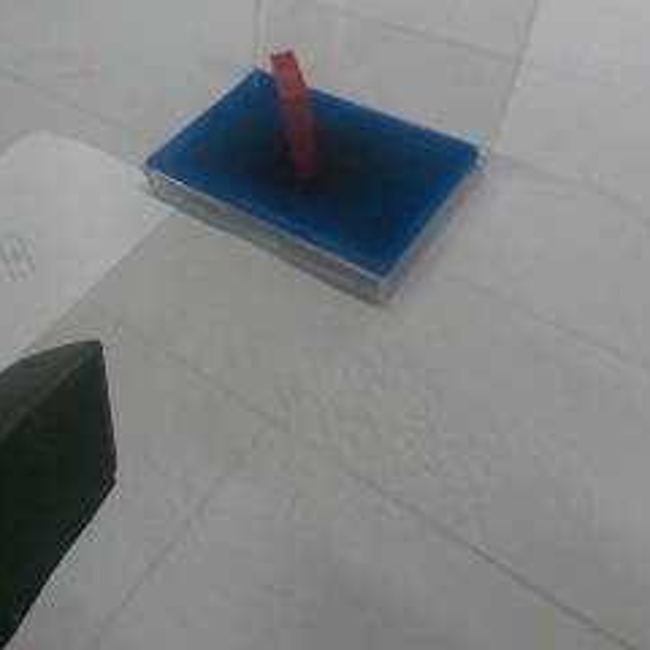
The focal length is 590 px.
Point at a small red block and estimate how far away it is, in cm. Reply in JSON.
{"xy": [293, 115], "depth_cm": 23.7}
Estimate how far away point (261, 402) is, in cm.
21.9
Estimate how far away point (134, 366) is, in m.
0.231
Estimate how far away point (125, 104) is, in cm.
33.1
